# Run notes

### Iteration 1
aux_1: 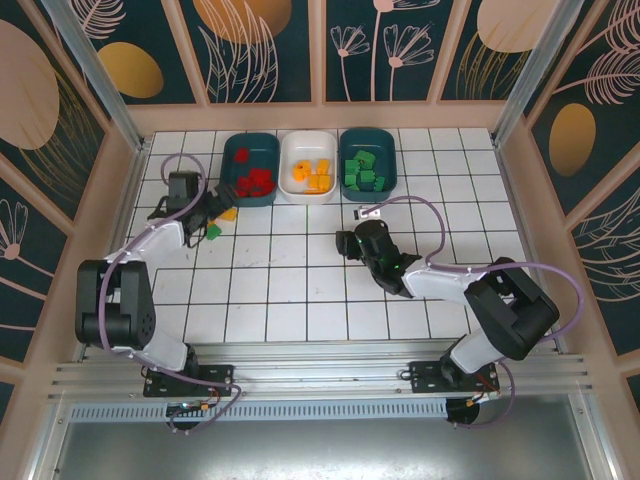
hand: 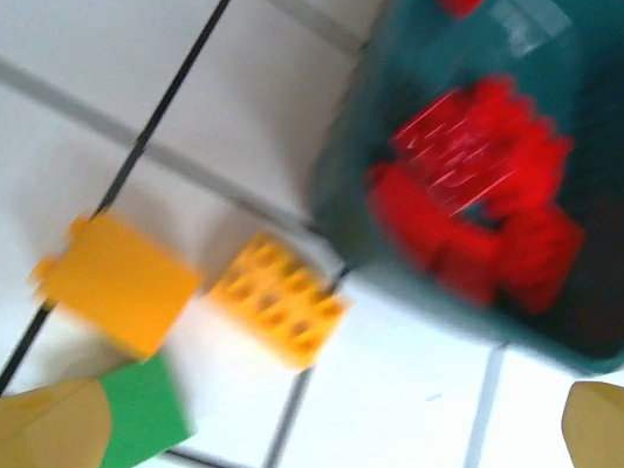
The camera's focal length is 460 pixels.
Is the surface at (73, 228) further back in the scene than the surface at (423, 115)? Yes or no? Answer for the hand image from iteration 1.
no

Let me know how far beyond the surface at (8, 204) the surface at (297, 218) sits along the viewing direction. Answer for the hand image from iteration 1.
0.043 metres


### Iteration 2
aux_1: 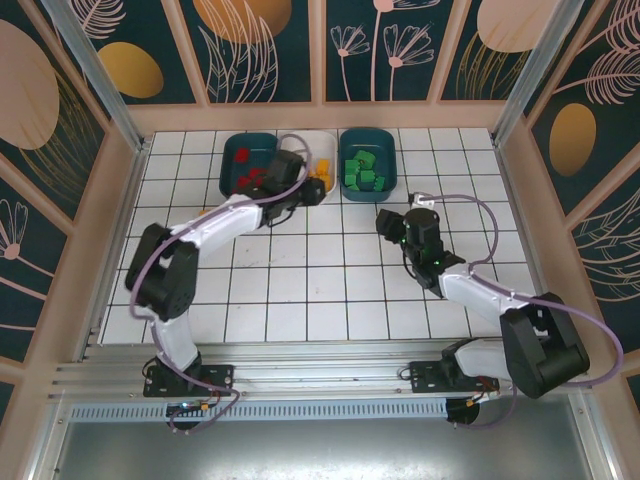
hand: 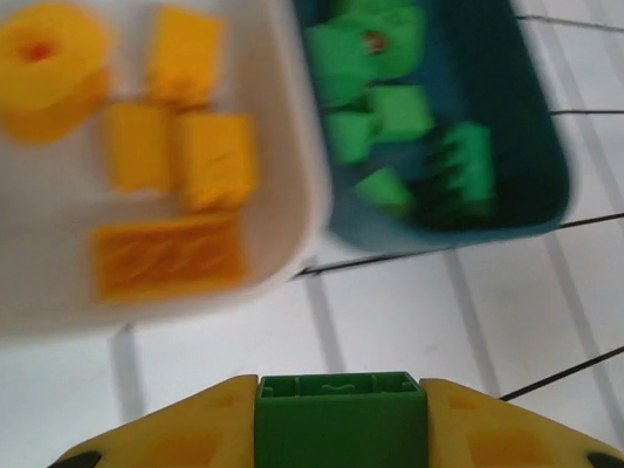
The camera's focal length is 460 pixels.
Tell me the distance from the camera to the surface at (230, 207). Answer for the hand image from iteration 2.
0.227 metres

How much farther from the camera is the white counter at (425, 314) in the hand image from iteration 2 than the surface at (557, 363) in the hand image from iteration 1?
0.107 metres

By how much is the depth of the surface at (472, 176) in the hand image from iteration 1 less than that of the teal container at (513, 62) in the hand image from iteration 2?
0.079 metres

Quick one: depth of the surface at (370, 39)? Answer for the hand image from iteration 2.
0.285 metres

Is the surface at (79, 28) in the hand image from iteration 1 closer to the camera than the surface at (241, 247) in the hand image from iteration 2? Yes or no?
yes

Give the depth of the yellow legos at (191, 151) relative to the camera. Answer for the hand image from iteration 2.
0.213 metres

